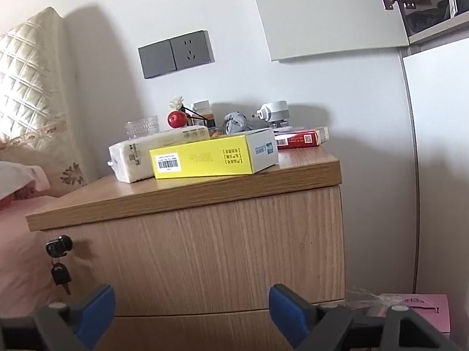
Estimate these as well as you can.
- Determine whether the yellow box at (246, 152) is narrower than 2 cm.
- No.
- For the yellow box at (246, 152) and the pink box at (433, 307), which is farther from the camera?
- I think the pink box.
